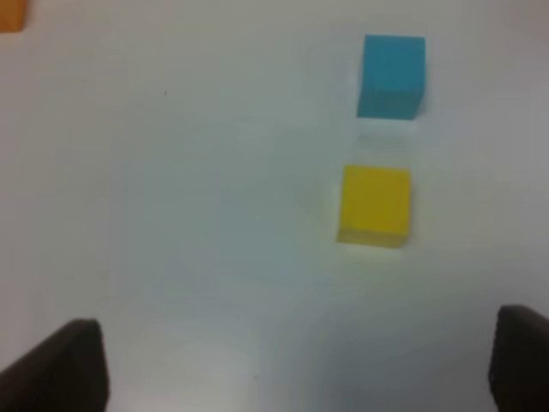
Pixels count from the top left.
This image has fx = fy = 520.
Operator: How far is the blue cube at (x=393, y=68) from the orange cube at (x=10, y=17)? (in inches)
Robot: 11.1
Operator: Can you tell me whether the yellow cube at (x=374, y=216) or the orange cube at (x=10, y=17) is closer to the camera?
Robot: yellow cube
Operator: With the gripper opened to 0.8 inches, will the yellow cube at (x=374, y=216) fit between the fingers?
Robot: no
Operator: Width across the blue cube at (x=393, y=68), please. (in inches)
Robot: 1.5
